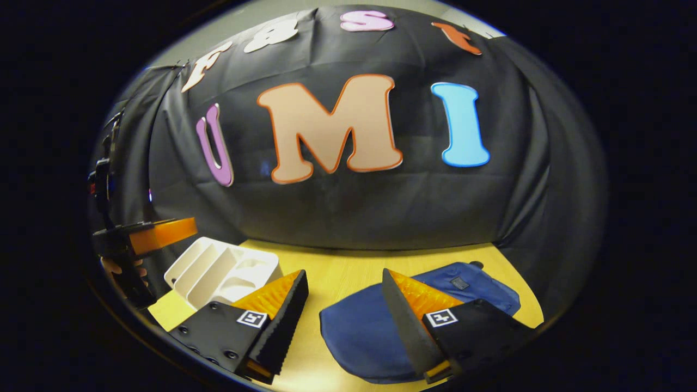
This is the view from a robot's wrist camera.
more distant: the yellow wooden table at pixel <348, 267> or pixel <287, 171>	yellow wooden table at pixel <348, 267>
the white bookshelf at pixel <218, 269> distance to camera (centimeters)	29.8
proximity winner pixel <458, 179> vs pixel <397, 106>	pixel <397, 106>
